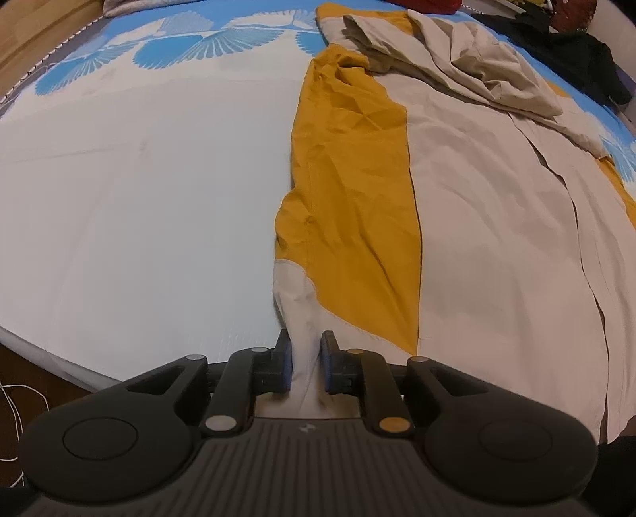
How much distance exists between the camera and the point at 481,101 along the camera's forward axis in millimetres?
313

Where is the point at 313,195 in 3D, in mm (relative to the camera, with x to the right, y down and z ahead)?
(3, -52, 214)

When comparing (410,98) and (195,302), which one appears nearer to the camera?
(195,302)

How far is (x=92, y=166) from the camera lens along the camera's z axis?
24.0 centimetres

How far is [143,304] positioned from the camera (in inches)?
7.20

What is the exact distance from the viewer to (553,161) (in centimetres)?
28.7

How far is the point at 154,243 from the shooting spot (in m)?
0.204

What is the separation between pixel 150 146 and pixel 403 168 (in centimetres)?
24.8

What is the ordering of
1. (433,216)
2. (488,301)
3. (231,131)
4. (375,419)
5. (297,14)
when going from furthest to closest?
(297,14) → (231,131) → (433,216) → (488,301) → (375,419)

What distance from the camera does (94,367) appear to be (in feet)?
0.520

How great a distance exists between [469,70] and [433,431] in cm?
46.4

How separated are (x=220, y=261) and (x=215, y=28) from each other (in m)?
0.517

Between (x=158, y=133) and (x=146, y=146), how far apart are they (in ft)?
0.073

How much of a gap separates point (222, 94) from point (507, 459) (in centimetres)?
38.1

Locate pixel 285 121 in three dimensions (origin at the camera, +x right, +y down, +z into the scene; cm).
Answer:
(-2.5, -14.8, 27.4)

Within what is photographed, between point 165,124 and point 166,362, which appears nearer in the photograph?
point 166,362

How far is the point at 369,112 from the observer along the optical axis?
260 mm

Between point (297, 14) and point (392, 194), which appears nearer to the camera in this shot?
point (392, 194)

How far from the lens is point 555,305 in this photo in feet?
0.623

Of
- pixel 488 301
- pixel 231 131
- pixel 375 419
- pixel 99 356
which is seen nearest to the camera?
pixel 375 419

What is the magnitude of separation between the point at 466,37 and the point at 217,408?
0.605 m

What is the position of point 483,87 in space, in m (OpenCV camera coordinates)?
(0.245, -0.252, 0.306)

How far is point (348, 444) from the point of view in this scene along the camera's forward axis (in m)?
0.054
